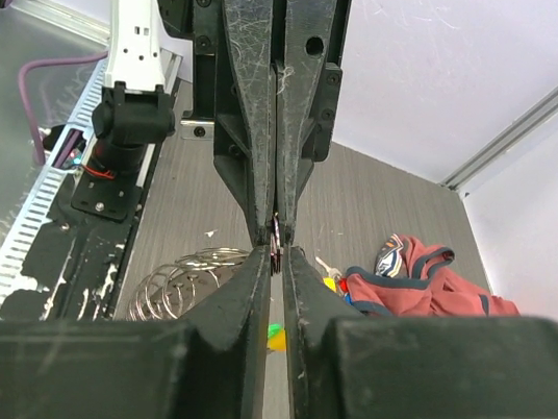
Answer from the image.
[INFO] the point at <69, 99> compared to the point at <380, 224>, nearer: the point at <69, 99>
[INFO] range to the point at <251, 292>: 10 cm
[INFO] the point at <214, 323> depth from viewpoint: 8 cm
[INFO] less depth (the point at <248, 220> vs the point at <208, 172>): the point at <248, 220>
[INFO] the point at <368, 94> z distance from camera: 86 cm
